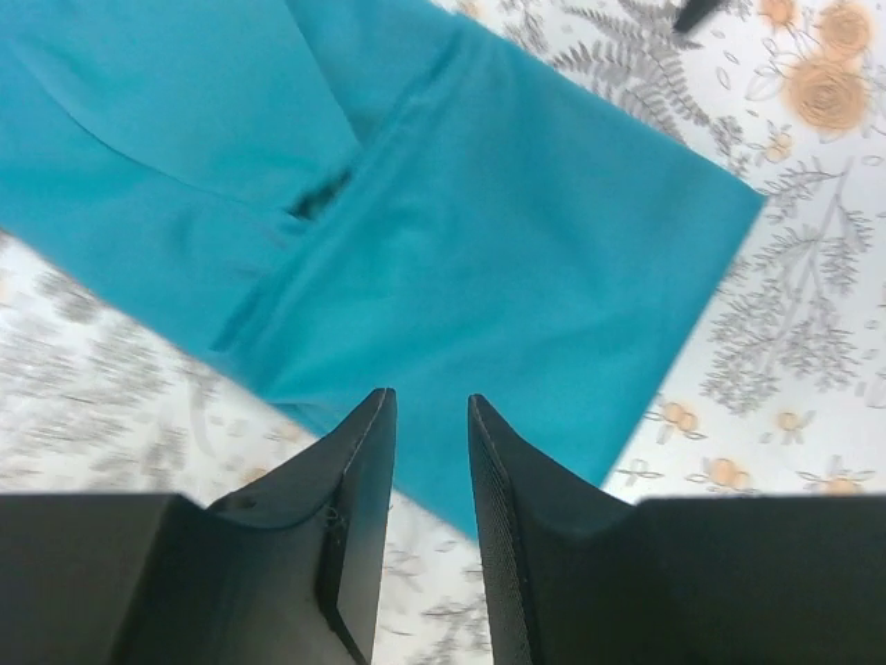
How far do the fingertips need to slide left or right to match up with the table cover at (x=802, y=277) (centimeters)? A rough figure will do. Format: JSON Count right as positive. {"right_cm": 19}
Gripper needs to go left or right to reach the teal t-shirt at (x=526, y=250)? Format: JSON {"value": "right"}
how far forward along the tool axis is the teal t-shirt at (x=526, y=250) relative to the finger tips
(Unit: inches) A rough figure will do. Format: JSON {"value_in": 5}
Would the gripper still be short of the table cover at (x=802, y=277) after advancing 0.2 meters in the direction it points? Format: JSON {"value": false}
